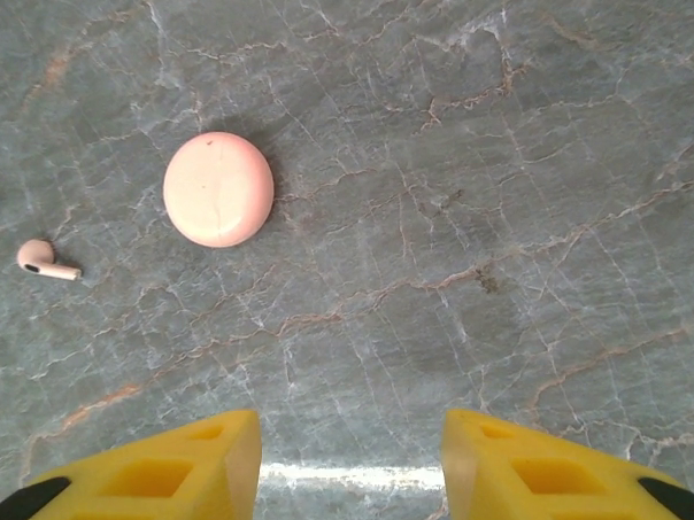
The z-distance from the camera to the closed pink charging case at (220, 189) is 0.184 m.
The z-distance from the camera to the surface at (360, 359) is 0.195 m.
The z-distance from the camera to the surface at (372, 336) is 0.193 m.
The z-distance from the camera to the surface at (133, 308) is 0.222 m.
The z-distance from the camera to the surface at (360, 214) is 0.193 m.
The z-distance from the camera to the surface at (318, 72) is 0.195 m.
